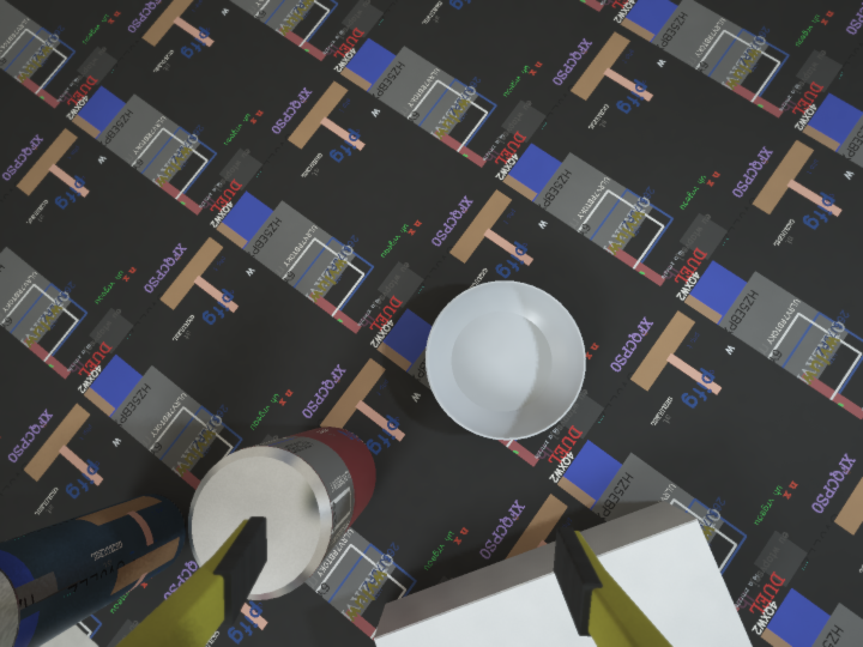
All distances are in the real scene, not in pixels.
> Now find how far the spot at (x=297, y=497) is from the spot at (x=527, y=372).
17.8 cm
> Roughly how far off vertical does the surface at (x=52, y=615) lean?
0 deg
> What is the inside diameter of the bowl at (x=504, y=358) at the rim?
10.0 cm
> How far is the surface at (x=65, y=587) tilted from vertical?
0 deg
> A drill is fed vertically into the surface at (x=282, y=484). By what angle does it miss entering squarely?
0 deg
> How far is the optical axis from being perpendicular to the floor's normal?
82 deg
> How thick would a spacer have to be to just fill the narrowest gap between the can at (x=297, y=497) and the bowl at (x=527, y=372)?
5.9 cm
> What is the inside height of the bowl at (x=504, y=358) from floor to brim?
2.5 cm
